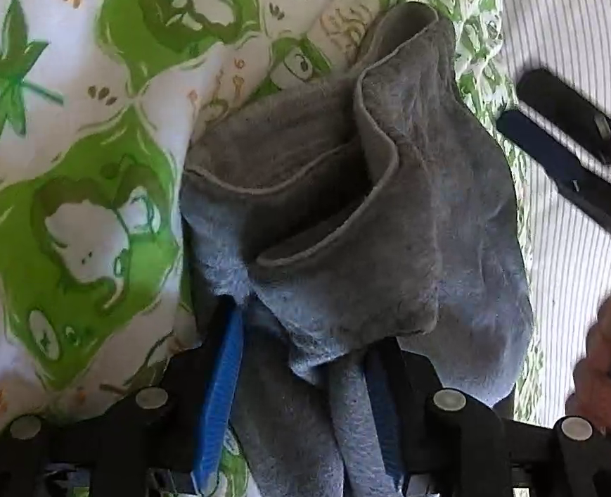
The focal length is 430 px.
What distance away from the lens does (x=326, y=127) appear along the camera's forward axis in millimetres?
119

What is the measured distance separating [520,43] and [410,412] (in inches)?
20.11

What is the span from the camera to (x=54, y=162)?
0.258 feet

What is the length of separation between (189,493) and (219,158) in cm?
7.8

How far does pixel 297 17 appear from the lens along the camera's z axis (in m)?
0.136

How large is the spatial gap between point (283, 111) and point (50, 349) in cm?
8.6

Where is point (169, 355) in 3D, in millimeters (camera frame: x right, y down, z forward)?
(-34, 27, 104)

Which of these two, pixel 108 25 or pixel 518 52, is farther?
pixel 518 52

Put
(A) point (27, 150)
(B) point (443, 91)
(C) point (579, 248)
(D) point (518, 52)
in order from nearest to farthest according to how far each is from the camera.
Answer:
1. (A) point (27, 150)
2. (B) point (443, 91)
3. (D) point (518, 52)
4. (C) point (579, 248)

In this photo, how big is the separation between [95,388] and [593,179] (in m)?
0.231

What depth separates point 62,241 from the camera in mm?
82

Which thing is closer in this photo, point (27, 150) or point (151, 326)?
point (27, 150)

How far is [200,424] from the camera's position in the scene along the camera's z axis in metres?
0.079

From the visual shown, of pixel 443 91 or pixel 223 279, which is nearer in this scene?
pixel 223 279

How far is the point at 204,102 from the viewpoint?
0.350 ft

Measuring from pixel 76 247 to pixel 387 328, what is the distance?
0.244ft

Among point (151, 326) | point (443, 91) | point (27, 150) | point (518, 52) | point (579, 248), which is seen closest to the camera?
point (27, 150)

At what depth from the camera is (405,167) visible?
0.107 meters

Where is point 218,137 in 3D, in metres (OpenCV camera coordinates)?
(-0.023, -0.029, 0.108)

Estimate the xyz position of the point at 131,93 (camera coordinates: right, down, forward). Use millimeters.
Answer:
(-41, -35, 90)

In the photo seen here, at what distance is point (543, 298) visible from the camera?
620 mm

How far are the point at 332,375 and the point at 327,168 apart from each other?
0.181 feet

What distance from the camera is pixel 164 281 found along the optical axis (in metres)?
0.100
